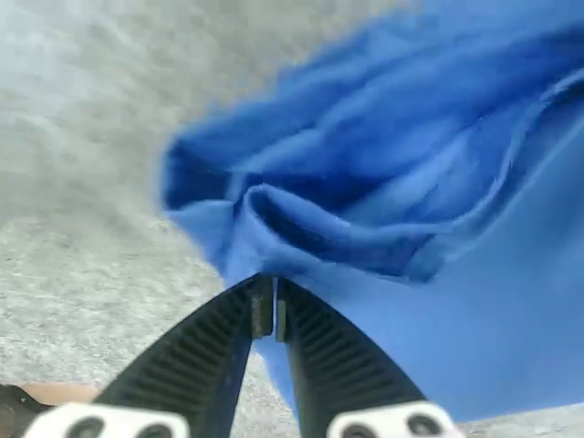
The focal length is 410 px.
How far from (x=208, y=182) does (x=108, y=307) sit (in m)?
0.10

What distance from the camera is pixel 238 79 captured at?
5.28 inches

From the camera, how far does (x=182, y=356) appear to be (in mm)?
93

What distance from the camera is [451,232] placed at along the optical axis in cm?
14.4

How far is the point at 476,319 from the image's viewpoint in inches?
6.58

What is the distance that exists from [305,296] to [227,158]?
0.168 ft

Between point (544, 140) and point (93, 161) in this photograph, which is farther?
point (93, 161)

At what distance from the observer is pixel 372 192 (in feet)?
0.46

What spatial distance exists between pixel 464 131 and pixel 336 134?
1.61 inches

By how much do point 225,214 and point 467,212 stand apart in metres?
0.08

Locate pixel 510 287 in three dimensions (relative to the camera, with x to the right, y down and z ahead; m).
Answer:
(0.081, 0.026, 0.159)

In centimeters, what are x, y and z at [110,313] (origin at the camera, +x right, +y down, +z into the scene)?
(-9.0, 4.5, 19.7)

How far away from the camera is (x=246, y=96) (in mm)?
136

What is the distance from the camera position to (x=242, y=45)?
0.420ft

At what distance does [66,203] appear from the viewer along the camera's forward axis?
0.541 ft

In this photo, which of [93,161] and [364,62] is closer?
[364,62]

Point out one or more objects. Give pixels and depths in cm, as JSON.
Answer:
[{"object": "blue shirt", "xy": [411, 183], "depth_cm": 13.9}]

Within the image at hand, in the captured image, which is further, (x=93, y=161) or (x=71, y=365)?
(x=71, y=365)
